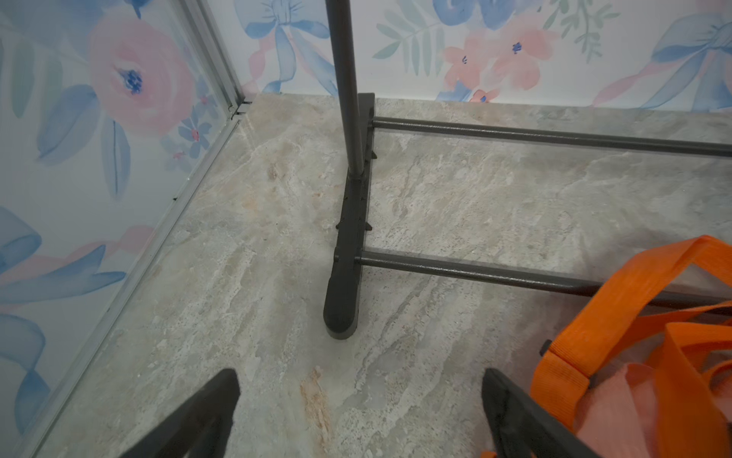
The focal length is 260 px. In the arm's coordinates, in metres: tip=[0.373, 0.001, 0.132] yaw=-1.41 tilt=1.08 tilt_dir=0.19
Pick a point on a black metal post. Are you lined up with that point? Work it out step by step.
Black metal post: at (344, 67)
Spot straight below the gripper: (369, 402)
Error right in the image ≈ -0.011 m
Error up in the image ≈ 0.188 m
Image right, in the arm's axes = (cos(yaw), sin(yaw)) = (cos(-1.41), sin(-1.41)) = (0.160, -0.987)
Image up, in the arm's axes = (-sin(yaw), cos(yaw)) = (0.987, 0.160)
Move = error right * image right + error up * image up = -0.011 * (0.160, -0.987) + 0.188 * (0.987, 0.160) = (0.184, 0.041) m
New position = tip + move = (0.373, 0.001) + (0.184, 0.041) = (0.557, 0.042) m
Distance to move = sqrt(0.184^2 + 0.041^2) = 0.189 m
Lined up (within 0.02 m)? 0.189 >= 0.02, so no
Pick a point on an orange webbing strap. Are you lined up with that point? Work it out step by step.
Orange webbing strap: at (578, 352)
Spot straight below the gripper: (369, 402)
Error right in the image ≈ 0.142 m
Error up in the image ≈ 0.025 m
Image right, in the arm's axes = (cos(yaw), sin(yaw)) = (cos(-1.41), sin(-1.41)) = (0.160, -0.987)
Image up, in the arm's axes = (-sin(yaw), cos(yaw)) = (0.987, 0.160)
Move = error right * image right + error up * image up = 0.142 * (0.160, -0.987) + 0.025 * (0.987, 0.160) = (0.047, -0.136) m
New position = tip + move = (0.373, 0.001) + (0.047, -0.136) = (0.420, -0.135) m
Distance to move = sqrt(0.047^2 + (-0.136)^2) = 0.144 m
Lined up (within 0.02 m)? 0.144 >= 0.02, so no
